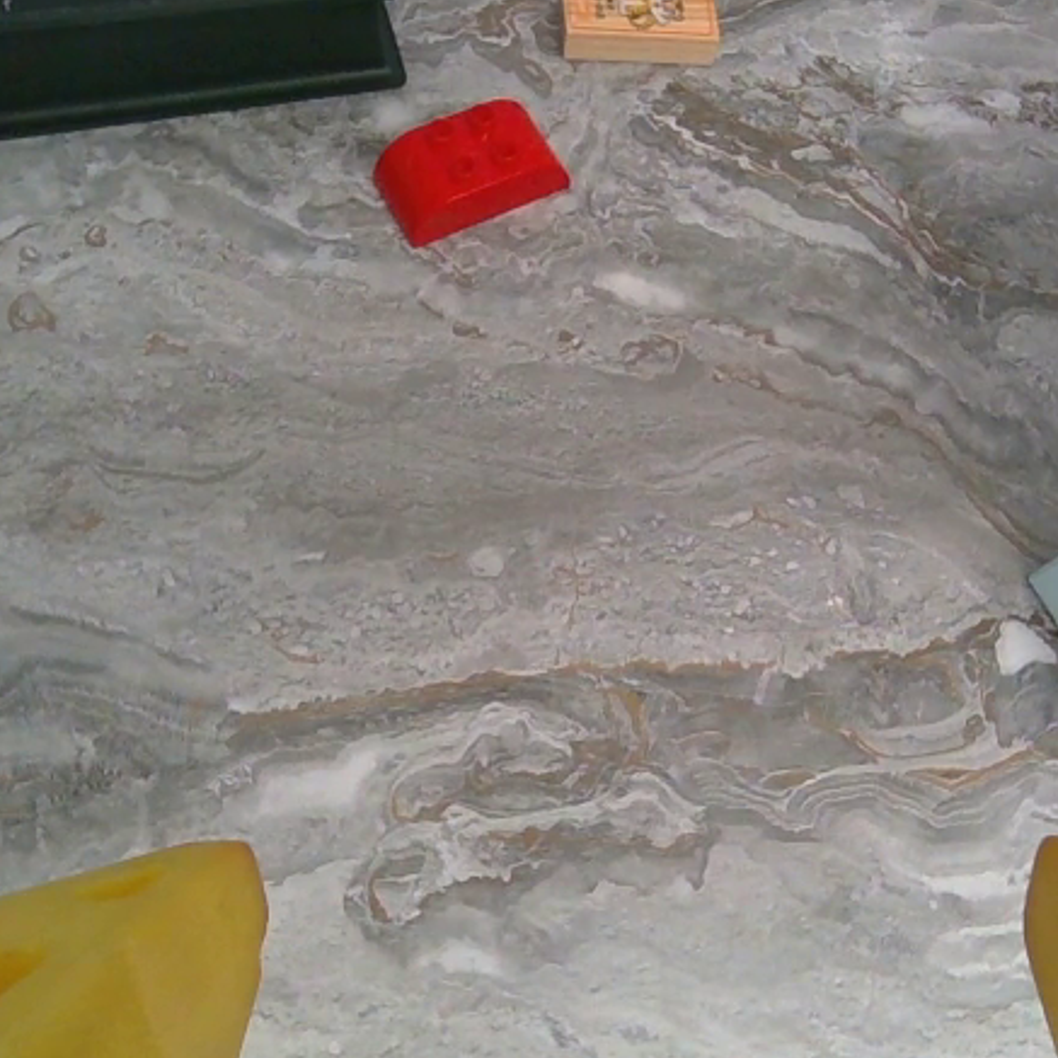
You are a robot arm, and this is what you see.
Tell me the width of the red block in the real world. 36 mm
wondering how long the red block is 59 mm
